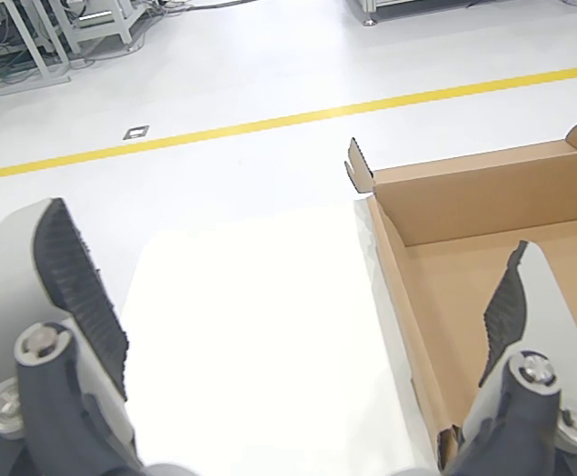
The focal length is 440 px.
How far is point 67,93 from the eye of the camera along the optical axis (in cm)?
291.9

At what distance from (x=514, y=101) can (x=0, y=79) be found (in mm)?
3725

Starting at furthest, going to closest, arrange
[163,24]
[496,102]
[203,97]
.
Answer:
[163,24] → [203,97] → [496,102]

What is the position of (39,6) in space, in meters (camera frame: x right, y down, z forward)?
(-1.848, -1.711, 3.071)

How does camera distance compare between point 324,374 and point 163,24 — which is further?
point 163,24

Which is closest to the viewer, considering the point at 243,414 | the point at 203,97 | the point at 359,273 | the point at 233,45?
the point at 243,414

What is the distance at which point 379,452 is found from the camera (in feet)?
0.949

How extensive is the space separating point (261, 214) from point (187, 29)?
2.561 meters

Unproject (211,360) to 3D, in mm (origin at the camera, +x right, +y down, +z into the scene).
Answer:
(-63, 100, 359)

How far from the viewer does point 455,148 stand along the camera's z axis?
1.696 meters

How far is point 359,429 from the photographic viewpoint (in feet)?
0.995

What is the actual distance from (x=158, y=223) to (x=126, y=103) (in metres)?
1.302

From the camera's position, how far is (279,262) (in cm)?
42.9

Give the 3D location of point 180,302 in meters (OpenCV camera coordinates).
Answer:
(-0.102, 0.060, 0.410)

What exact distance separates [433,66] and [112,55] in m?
2.470

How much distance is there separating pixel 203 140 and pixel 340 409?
193.4cm

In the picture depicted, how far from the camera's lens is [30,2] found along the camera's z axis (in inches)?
123.06

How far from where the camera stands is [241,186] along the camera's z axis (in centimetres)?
177.4

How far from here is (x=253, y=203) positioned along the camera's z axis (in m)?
1.683

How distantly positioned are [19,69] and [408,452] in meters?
4.204

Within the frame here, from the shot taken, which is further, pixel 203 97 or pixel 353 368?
pixel 203 97

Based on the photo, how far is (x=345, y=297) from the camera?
0.387 meters

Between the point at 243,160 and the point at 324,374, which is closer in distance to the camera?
the point at 324,374
